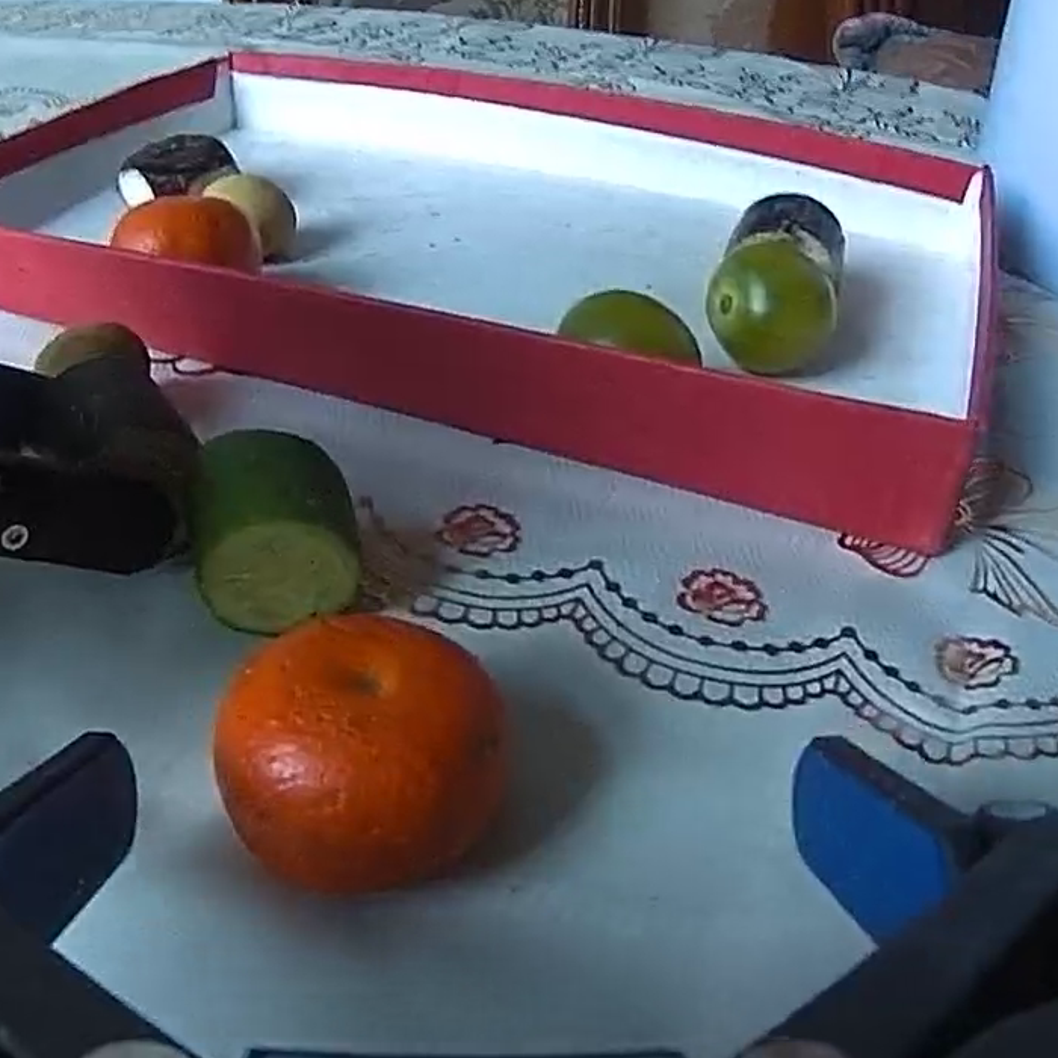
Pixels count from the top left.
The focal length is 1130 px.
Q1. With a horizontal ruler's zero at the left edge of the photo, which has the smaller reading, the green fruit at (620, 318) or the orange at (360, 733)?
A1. the orange

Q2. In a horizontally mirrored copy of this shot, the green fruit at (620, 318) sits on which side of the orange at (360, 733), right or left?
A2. left

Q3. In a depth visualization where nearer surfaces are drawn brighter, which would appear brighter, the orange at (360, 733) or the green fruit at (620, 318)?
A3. the orange

